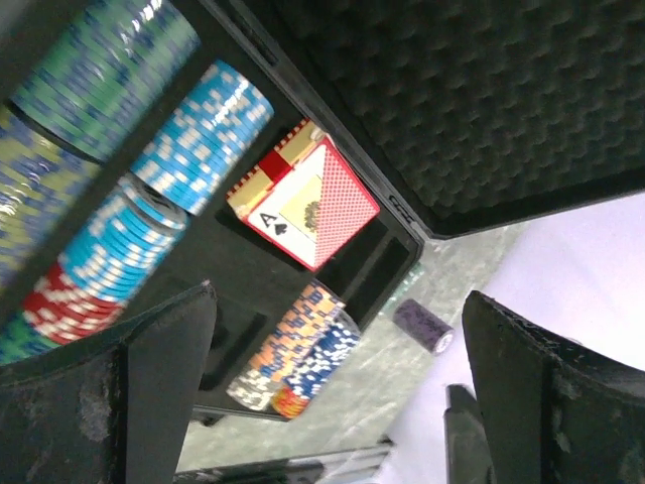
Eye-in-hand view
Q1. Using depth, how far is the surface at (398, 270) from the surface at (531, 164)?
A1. 14.5cm

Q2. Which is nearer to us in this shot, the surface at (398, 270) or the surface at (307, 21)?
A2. the surface at (307, 21)

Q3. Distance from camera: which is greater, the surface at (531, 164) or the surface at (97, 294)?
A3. the surface at (531, 164)

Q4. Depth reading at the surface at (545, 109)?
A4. 27.8cm

